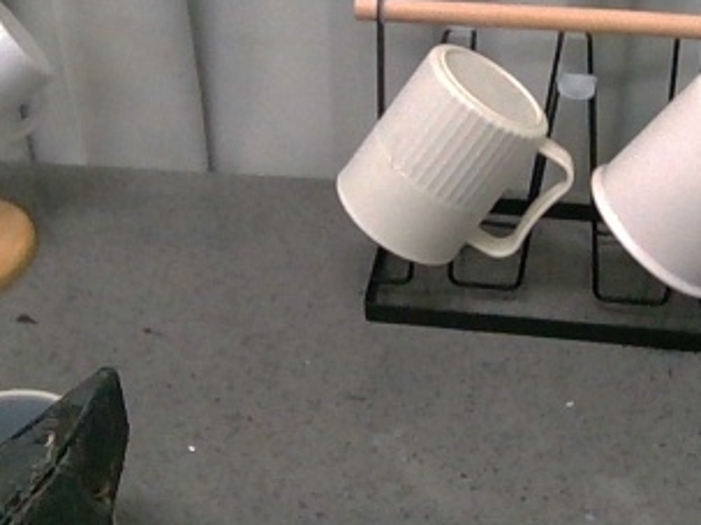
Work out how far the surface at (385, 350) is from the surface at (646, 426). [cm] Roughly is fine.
Somewhere around 15 cm.
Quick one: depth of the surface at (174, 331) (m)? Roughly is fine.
0.56 m or so.
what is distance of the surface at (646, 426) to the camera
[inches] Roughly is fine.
The surface at (646, 426) sits about 19 in away.
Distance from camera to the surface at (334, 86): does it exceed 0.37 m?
yep
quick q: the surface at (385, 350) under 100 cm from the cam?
yep
